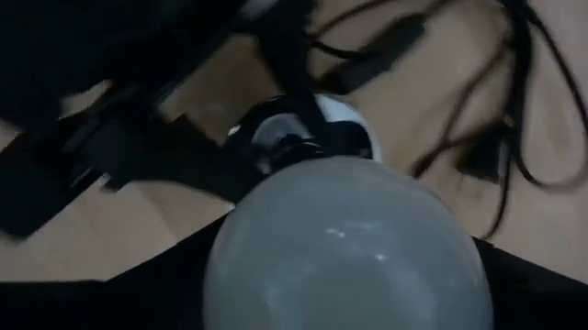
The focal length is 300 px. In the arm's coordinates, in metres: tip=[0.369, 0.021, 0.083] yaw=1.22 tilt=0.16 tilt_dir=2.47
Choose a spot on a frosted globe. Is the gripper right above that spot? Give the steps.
Frosted globe: at (344, 247)
Where the gripper would land: (325, 217)
Offset right in the image ≈ -0.004 m
Offset up in the image ≈ 0.013 m (measured in the arm's xy plane; from this camera angle, the point appears below the landing spot)
Image right, in the arm's axes = (cos(yaw), sin(yaw)) = (cos(1.22), sin(1.22)) = (0.344, 0.939)
Image up, in the arm's axes = (-sin(yaw), cos(yaw)) = (-0.939, 0.344)
Move = offset right × image right + offset up × image up = -0.004 × (0.344, 0.939) + 0.013 × (-0.939, 0.344) = (-0.014, 0.001) m
Target = tip + move = (0.369, 0.021) + (-0.014, 0.001) = (0.355, 0.022) m
Distance to move = √((-0.014)² + 0.001²) = 0.014 m
Lined up (within 0.02 m)? 0.014 < 0.02, so yes
